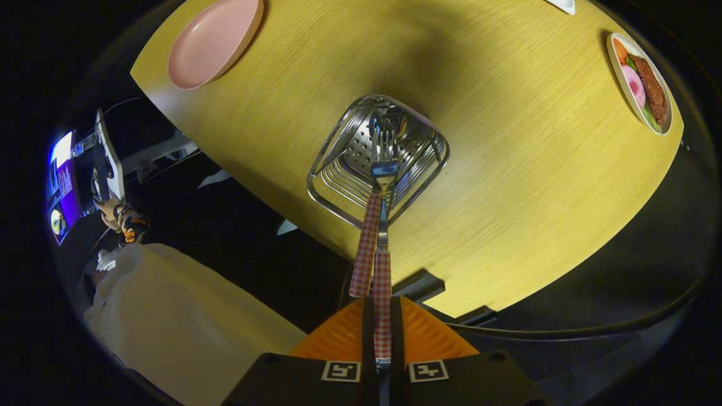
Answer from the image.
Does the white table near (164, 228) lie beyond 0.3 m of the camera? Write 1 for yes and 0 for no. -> I don't see any white table in this image.
Point to the table, then give the depth in m. -> (526, 124), 0.19 m
